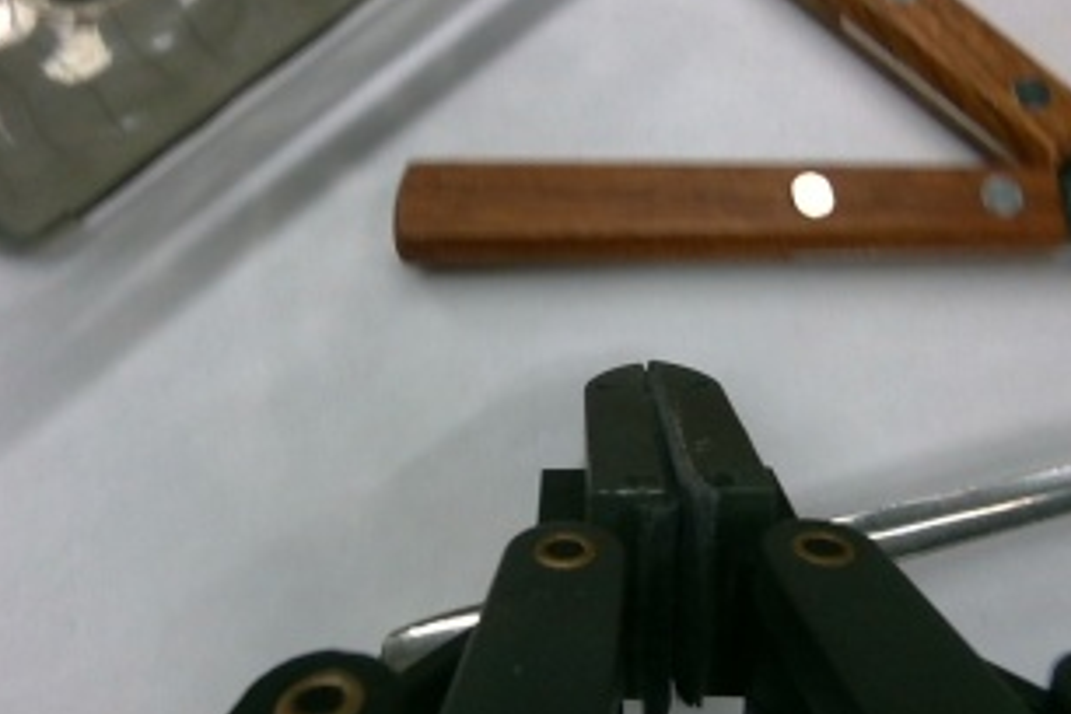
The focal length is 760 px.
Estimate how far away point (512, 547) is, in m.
0.068
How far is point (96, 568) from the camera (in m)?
0.111
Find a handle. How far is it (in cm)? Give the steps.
Pixel: (484, 211)
Endpoints: (397, 211), (1062, 211)
Span in pixels = 1062 − 397 = 665 px
Actual span ≈ 9.8 cm
Depth = focal length × actual span ÷ span in pixels = 760 × 9.8 ÷ 665 = 11.2 cm
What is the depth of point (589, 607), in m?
0.060
